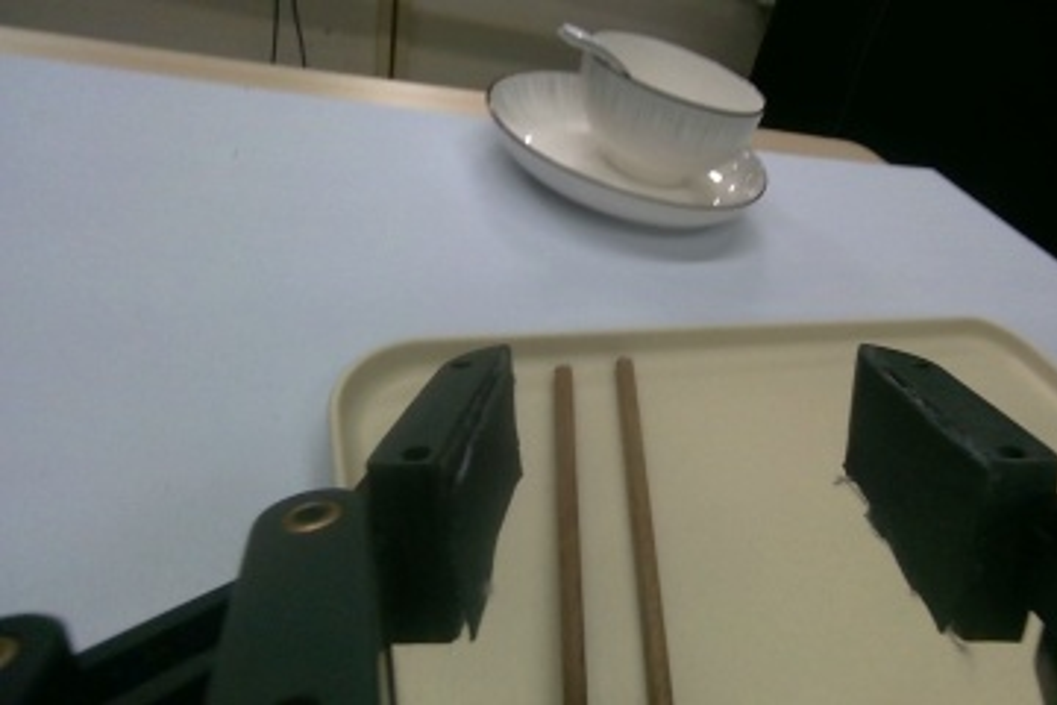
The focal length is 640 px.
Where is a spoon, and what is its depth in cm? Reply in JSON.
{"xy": [576, 36], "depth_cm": 33.4}
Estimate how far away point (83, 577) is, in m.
0.16
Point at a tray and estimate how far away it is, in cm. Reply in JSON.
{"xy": [797, 621], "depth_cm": 20.3}
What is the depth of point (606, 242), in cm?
35.3
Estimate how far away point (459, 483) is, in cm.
7.1
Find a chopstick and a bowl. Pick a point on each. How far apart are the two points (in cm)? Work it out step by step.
Chopstick: at (623, 371), depth ~ 26.1 cm
Bowl: at (670, 110), depth ~ 34.4 cm
Offset in the image plane ~ 14.1 cm
Depth offset = 34.4 - 26.1 = 8.3 cm
Straight-line distance = sqrt(offset in the image plane**2 + depth offset**2) = sqrt(14.1**2 + 8.3**2) = 16.4 cm
